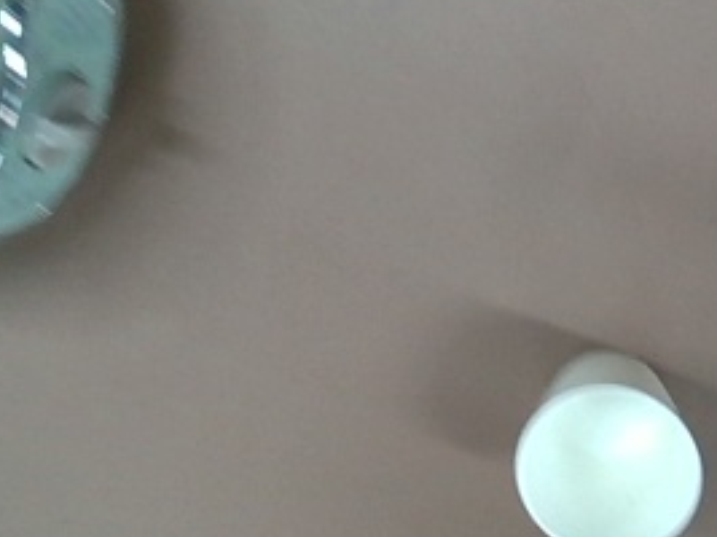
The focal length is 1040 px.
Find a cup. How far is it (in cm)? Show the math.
Pixel: (608, 457)
Edges: (524, 504), (679, 420)
Span in pixels = √((679 − 524)² + (504 − 420)²) = 176 px
Actual span ≈ 7.5 cm
Distance from the camera = focal length × actual span ÷ span in pixels = 1040 × 7.5 ÷ 176 = 44.3 cm
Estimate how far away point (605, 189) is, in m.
0.50
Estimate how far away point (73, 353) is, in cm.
53.7
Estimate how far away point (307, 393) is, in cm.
53.0
